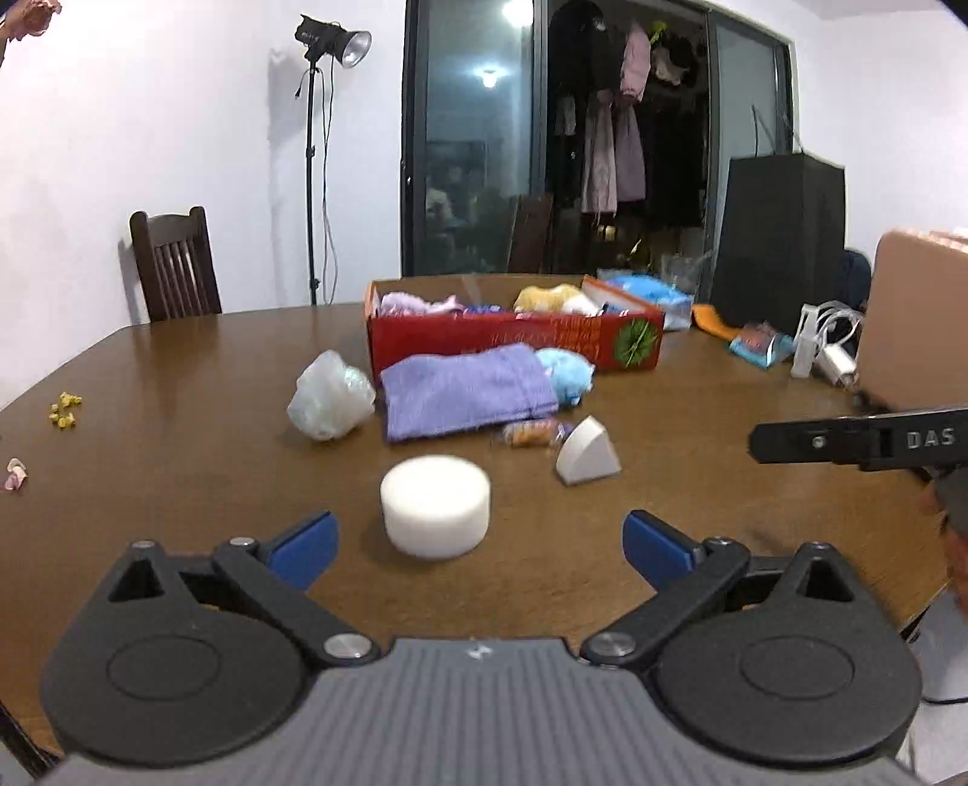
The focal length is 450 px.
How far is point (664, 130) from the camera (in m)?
2.762
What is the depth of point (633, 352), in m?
0.481
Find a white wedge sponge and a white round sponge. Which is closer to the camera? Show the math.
White wedge sponge: pixel (587, 454), depth ≈ 29.3 cm
White round sponge: pixel (434, 505), depth ≈ 22.5 cm
Depths: 22.5 < 29.3
Answer: white round sponge
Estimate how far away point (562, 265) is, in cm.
350.7
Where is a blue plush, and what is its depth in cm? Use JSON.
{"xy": [569, 381], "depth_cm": 38.6}
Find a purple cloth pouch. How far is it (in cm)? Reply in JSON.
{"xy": [466, 399], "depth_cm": 35.1}
